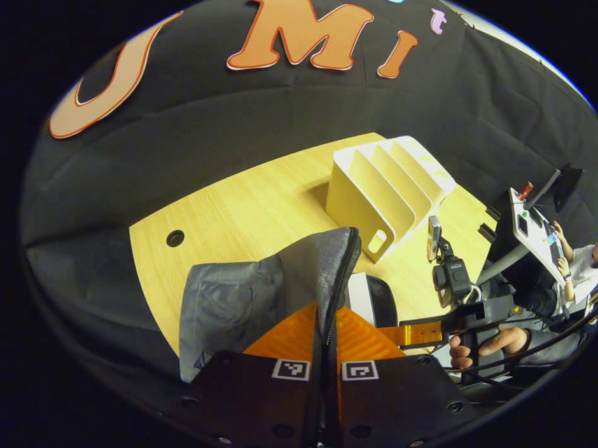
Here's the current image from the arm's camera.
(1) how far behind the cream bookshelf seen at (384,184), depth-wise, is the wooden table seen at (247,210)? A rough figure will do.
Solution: 0.12 metres
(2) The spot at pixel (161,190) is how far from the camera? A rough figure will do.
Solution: 0.48 metres
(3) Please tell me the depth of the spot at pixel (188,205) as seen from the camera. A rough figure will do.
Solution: 0.54 metres
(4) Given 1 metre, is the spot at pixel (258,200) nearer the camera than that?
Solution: yes
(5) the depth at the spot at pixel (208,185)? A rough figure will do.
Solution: 0.58 metres
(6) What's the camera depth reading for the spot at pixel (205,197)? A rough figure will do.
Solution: 0.56 metres
